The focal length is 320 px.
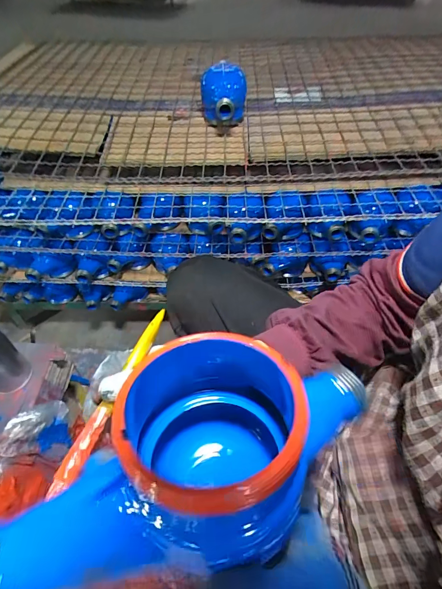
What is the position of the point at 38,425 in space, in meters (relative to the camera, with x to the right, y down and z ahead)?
(-0.274, 0.197, 0.486)

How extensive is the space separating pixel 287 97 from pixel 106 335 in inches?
30.01

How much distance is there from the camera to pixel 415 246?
32.1 cm

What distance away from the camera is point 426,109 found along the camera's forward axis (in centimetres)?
64.4

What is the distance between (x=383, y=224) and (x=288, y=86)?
433mm

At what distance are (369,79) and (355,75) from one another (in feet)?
0.124

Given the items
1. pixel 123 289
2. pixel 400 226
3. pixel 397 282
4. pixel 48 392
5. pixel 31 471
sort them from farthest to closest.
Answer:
pixel 123 289 > pixel 400 226 > pixel 48 392 > pixel 31 471 > pixel 397 282

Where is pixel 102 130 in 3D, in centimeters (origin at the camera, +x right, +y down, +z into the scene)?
(-23.0, -31.7, 62.8)

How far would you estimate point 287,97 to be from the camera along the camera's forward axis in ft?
2.412

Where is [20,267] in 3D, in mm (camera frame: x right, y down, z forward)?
(-454, -62, 734)

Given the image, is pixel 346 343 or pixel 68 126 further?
pixel 68 126

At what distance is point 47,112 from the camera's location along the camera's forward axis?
0.661 metres

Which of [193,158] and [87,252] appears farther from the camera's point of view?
[87,252]

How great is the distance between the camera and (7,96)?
28.15 inches

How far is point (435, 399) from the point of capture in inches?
9.43

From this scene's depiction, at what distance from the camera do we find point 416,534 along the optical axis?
11.12 inches

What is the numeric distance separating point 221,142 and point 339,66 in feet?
1.533

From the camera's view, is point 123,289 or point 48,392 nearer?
point 48,392

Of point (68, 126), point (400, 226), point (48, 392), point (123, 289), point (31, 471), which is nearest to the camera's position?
point (31, 471)

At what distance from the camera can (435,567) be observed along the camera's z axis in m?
0.267

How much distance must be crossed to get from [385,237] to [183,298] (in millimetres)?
489

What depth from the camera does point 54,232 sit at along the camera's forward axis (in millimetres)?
702

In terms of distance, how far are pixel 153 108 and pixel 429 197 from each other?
1.934 feet
